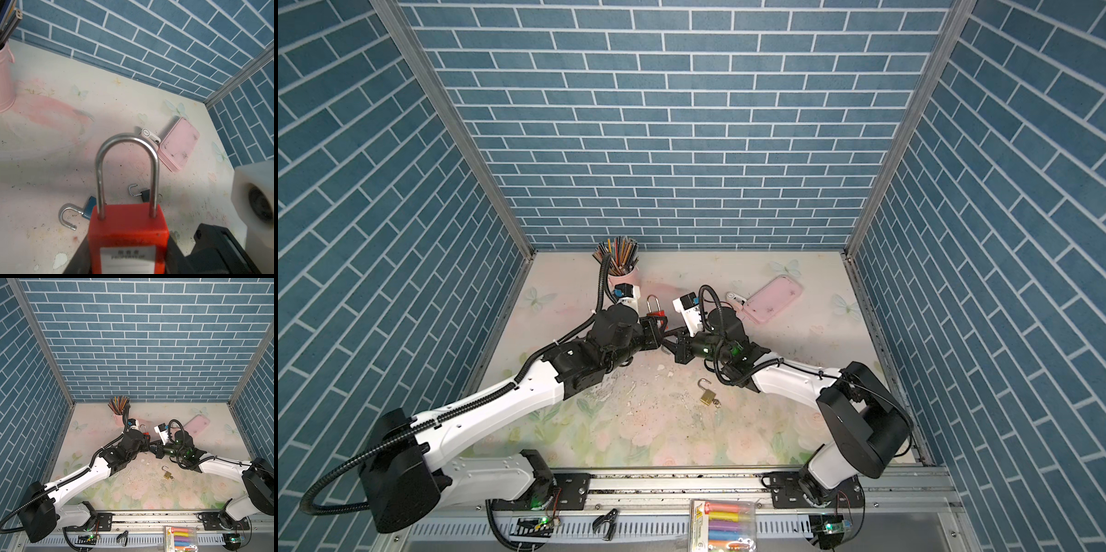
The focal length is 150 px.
Distance, please: fingertips to the shackle at (x=126, y=166).
Answer: 279 mm
